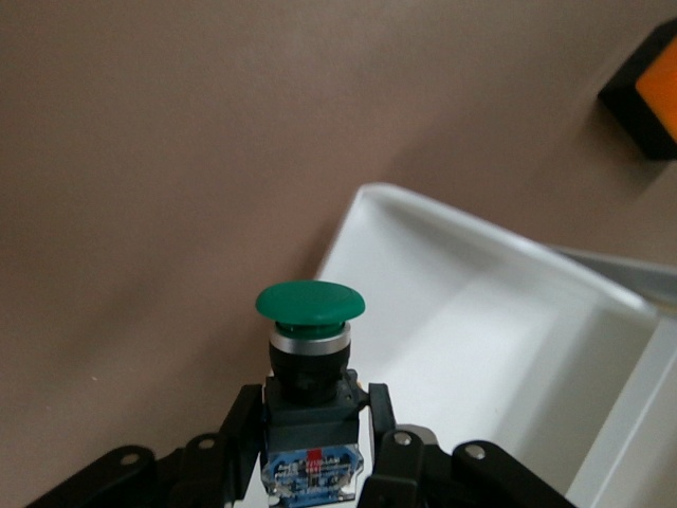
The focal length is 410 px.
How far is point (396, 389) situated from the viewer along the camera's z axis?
0.221 meters

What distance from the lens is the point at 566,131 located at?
305 mm

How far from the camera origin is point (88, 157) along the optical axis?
0.818 ft

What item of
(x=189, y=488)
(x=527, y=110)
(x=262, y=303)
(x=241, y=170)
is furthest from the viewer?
(x=527, y=110)

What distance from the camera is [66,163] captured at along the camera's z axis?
248 mm

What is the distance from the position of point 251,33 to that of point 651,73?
26.1cm

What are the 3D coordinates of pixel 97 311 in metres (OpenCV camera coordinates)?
(-0.160, 0.037, 0.267)

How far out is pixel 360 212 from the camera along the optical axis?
0.646 feet

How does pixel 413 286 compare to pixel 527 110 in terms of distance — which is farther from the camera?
pixel 527 110

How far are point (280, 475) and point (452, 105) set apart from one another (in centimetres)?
25.3

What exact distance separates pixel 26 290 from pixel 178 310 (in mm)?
92

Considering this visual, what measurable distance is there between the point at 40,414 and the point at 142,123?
0.673ft

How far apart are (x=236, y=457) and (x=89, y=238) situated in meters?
0.200

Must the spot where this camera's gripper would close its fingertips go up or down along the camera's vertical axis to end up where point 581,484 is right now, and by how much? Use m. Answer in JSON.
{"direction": "down", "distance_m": 0.039}

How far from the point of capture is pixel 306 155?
27.3cm

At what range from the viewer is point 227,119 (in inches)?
10.24

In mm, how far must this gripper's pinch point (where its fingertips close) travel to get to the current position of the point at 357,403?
30

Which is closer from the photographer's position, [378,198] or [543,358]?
[378,198]

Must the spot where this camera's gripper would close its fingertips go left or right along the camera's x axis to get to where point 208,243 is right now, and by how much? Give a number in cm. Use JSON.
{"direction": "left", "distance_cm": 7.7}

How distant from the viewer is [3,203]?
245mm

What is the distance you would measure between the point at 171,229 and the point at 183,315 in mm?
60

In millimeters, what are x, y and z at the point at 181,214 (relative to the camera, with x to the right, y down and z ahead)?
(-104, -27, 266)

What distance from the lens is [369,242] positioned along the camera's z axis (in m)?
0.201

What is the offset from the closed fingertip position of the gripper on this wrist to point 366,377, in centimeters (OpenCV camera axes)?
(2.4, 0.5, 5.3)

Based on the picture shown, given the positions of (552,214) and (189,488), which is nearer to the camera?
(189,488)

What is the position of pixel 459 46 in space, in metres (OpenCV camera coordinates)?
(0.081, -0.144, 0.279)

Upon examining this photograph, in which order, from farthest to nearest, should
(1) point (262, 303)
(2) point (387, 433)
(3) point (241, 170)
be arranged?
(3) point (241, 170)
(1) point (262, 303)
(2) point (387, 433)
